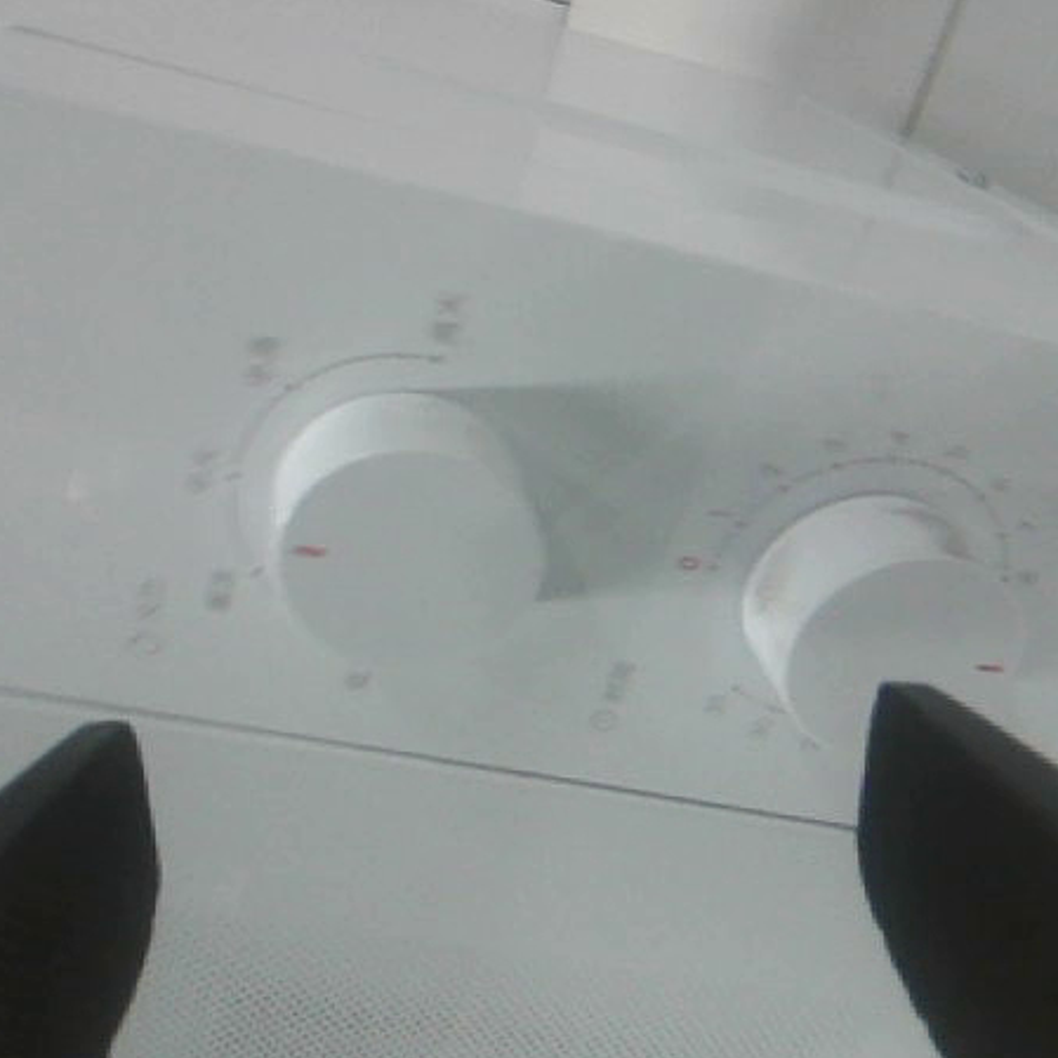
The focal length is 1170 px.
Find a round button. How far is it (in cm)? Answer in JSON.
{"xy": [406, 547], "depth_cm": 15.7}
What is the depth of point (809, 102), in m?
0.453
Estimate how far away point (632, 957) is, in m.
0.223
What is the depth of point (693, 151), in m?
0.231
